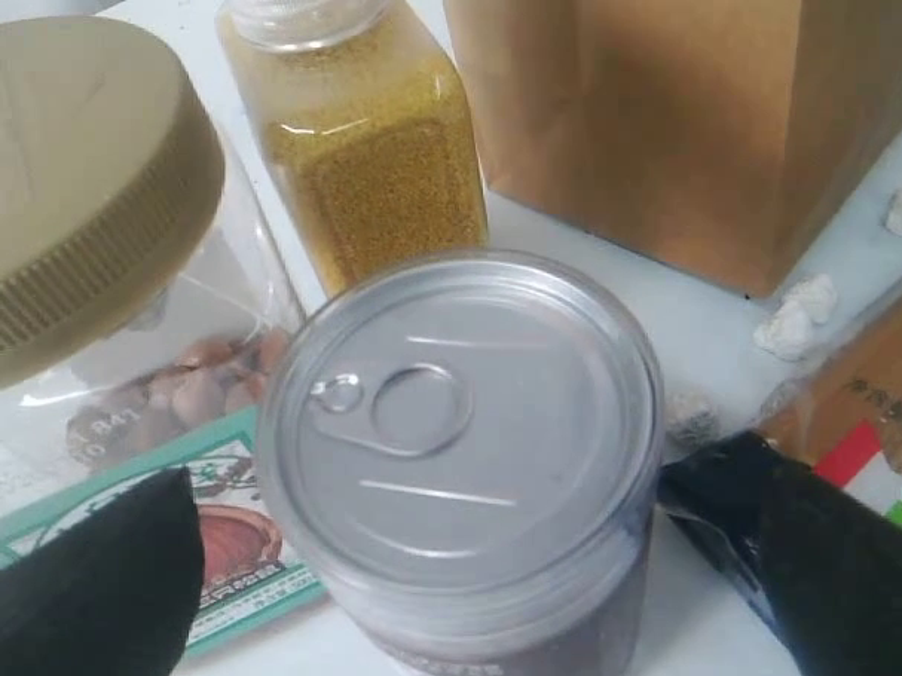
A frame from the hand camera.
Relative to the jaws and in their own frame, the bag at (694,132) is 7.0cm right, 4.6cm up and 14.5cm forward.
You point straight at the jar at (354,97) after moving 3.1cm left and 6.1cm up.
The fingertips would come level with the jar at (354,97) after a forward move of 8.9cm.
